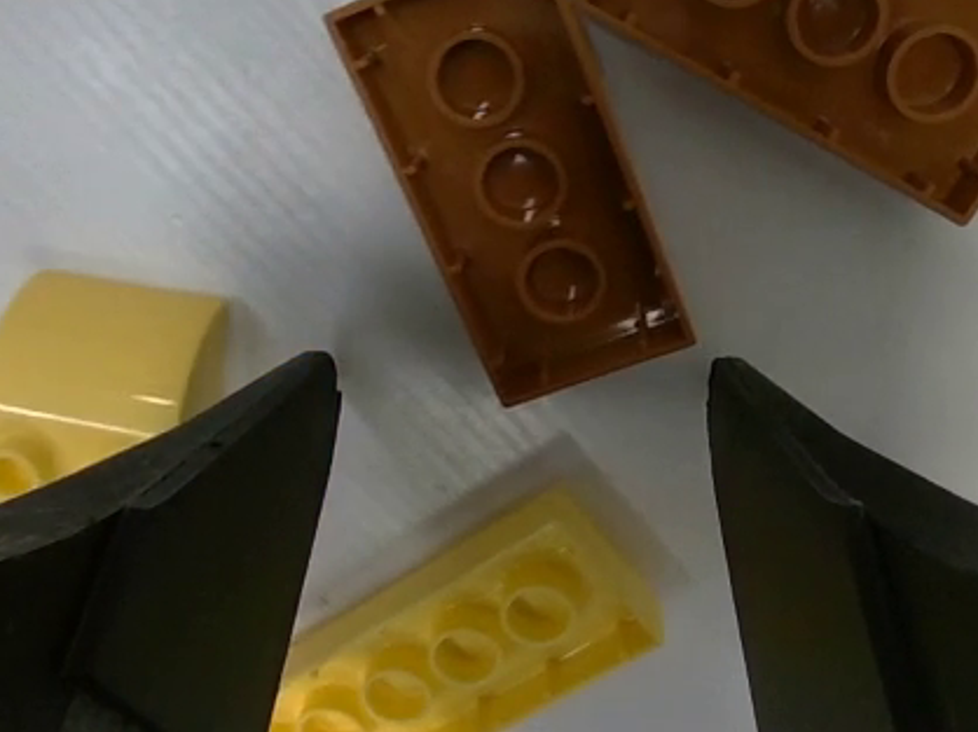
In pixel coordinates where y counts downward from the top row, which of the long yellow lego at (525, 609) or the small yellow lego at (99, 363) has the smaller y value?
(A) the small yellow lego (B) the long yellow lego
(A)
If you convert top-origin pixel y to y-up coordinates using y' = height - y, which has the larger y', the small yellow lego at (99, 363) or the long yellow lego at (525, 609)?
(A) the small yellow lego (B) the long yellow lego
(A)
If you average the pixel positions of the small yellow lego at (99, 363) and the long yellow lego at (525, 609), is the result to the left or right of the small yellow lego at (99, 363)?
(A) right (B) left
(A)
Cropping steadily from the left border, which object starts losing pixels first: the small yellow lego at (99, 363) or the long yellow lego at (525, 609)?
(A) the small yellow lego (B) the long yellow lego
(A)
